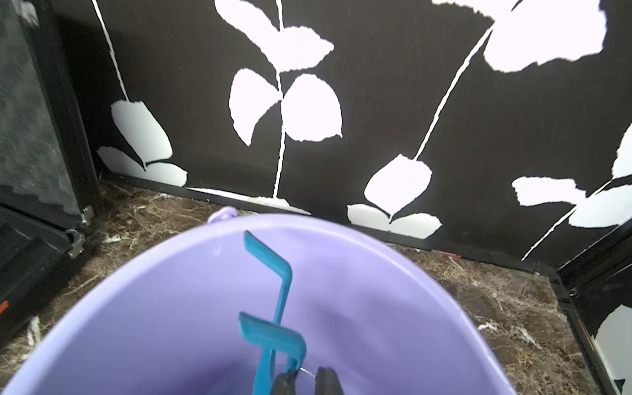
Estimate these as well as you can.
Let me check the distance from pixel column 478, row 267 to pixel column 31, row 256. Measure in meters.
0.555 m
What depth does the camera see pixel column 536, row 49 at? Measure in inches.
10.9 in
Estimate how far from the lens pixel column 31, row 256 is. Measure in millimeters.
290 mm
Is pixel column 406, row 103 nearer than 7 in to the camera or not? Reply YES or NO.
NO
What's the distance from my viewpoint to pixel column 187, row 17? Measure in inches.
11.5 in
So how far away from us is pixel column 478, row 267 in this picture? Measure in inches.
16.0 in
